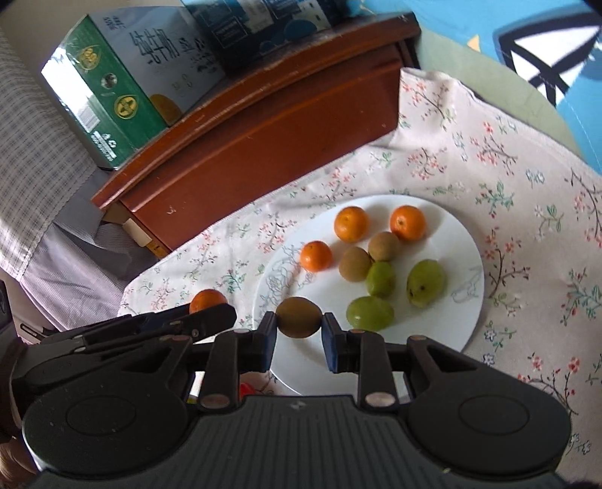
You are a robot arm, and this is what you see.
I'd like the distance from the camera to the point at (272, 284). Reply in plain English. From where the picture was taken, the point at (272, 284) is about 275 mm away.
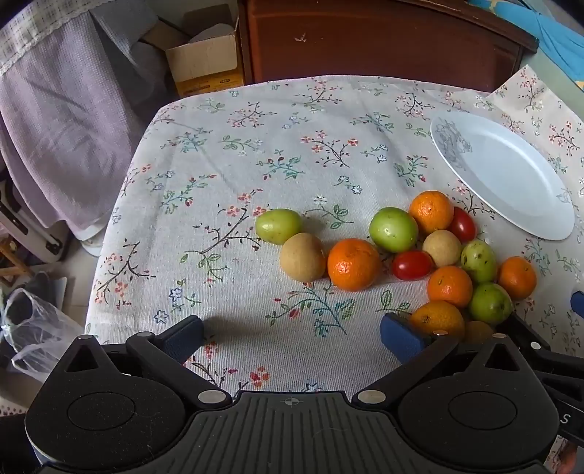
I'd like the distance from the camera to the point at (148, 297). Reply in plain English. From where the picture was taken, the point at (148, 297) is about 162 mm away.
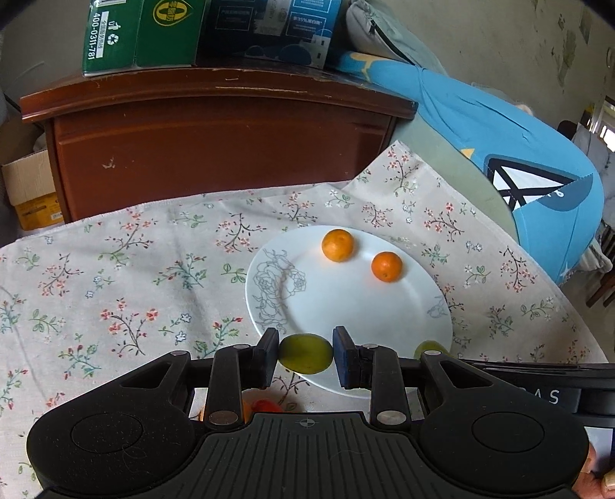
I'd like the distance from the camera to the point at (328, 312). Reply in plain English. From where the picture was taken, the point at (328, 312) is about 254 mm away.
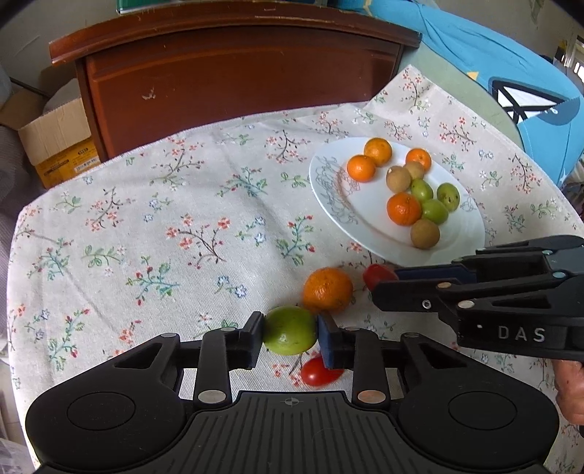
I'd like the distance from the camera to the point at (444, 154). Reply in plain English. From where the picture was taken, the point at (444, 154) is about 350 mm away.
